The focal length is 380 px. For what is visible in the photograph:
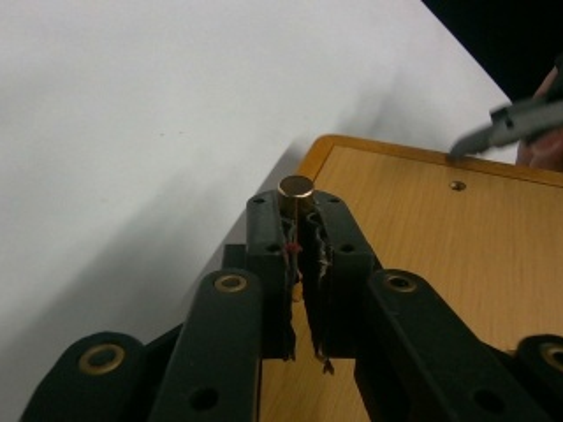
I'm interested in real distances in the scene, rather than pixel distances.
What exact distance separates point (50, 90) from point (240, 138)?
0.072m

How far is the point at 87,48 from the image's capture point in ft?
0.444

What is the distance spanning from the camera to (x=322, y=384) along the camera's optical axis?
0.311 feet

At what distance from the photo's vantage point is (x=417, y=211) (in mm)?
138

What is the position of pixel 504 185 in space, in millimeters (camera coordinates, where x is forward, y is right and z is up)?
(160, 90, 10)

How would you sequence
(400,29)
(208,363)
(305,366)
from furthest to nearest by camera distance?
(400,29) → (305,366) → (208,363)

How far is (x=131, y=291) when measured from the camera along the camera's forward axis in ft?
0.362

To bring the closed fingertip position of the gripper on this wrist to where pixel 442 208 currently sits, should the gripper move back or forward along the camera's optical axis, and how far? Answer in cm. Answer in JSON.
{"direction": "forward", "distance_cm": 3.2}

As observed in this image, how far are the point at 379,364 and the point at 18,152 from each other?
0.367ft

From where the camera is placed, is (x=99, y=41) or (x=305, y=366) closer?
(x=305, y=366)

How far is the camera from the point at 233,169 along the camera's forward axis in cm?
15.3

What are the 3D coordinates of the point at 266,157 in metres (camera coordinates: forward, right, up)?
(0.166, -0.007, 0.023)

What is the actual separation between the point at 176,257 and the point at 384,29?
0.260 metres

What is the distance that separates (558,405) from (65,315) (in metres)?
0.103

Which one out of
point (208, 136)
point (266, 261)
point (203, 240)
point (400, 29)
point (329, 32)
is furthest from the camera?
point (400, 29)

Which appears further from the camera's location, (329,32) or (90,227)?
(329,32)

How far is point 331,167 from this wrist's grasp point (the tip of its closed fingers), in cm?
4.8

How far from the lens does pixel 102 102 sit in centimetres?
13.0

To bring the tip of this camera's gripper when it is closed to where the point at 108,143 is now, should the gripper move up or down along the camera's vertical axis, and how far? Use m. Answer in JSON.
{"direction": "up", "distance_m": 0.025}

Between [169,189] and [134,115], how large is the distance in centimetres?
3.1

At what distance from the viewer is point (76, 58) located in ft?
0.430

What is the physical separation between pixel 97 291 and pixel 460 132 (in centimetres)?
28.0

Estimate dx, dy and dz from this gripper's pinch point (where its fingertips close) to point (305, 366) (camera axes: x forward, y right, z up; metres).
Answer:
(-0.015, 0.003, -0.038)

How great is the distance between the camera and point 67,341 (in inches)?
3.77

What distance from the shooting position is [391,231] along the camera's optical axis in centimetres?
13.2

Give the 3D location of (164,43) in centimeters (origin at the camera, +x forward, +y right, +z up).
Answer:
(15.9, -5.0, 7.1)

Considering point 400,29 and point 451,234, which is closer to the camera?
point 451,234
